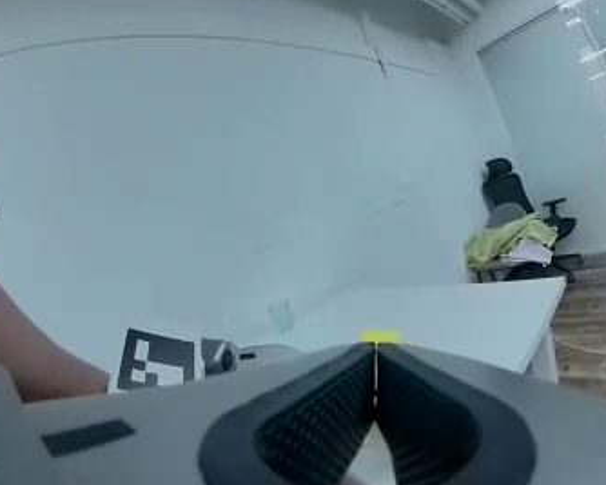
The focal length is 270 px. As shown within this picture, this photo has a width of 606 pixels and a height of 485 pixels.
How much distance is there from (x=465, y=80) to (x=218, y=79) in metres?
2.439

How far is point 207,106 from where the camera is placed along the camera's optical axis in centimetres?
114.4

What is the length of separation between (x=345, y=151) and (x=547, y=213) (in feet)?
6.997

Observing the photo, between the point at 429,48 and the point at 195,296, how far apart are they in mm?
2706

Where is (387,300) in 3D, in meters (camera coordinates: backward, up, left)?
(-0.916, -0.207, -0.282)

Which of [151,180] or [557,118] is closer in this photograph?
[151,180]

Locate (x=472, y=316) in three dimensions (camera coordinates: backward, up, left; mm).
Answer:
(-552, -187, -380)

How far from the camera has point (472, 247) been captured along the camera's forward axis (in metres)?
1.761

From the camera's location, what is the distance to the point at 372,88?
62.56 inches

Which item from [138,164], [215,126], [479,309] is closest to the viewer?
[479,309]

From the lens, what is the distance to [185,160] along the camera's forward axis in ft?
3.595

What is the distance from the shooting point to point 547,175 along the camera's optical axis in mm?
1808

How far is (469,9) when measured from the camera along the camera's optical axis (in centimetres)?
178.6

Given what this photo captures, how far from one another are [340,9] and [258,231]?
1.683m

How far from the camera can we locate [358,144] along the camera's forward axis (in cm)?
147.8

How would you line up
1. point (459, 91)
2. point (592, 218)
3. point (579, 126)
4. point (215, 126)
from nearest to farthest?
1. point (215, 126)
2. point (579, 126)
3. point (592, 218)
4. point (459, 91)

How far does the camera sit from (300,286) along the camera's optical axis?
1253mm

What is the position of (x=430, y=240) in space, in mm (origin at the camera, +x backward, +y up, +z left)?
(-1654, -4, -822)

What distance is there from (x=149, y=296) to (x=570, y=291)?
2455 mm

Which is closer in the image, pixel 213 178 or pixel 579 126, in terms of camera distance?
pixel 213 178

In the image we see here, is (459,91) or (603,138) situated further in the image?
(459,91)

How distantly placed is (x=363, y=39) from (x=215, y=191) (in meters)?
1.529

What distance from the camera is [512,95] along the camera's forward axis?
6.013 feet
